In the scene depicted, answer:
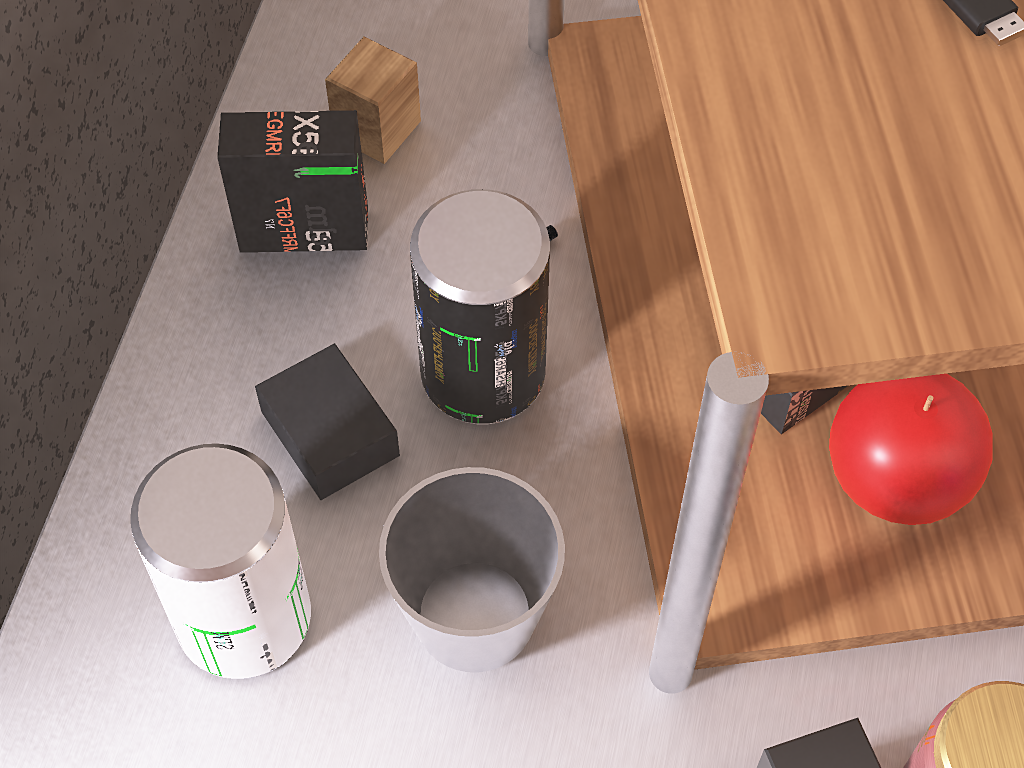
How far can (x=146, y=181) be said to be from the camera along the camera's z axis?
120.5cm

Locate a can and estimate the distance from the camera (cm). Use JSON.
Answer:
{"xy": [223, 559], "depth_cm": 71.5}

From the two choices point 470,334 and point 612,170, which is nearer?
point 470,334

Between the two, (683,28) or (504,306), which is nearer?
(683,28)

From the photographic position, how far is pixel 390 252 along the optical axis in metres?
0.94

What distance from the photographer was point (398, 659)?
0.82 m

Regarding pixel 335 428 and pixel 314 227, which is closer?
pixel 335 428

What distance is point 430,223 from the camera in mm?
803

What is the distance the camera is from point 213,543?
719 millimetres

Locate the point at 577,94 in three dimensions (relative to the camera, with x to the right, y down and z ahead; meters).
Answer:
(0.038, -0.167, 0.982)

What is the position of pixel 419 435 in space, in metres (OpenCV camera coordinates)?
(-0.048, 0.027, 0.885)

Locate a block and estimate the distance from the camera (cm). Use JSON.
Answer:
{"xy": [377, 96], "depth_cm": 93.1}

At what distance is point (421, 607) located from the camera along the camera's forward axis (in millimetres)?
831

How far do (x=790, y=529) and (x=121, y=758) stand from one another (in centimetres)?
33.9

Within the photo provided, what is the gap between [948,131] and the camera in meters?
0.63

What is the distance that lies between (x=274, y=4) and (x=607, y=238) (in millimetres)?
270

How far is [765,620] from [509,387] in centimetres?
17.1

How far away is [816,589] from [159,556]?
1.038 ft

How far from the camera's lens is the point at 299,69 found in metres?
1.01
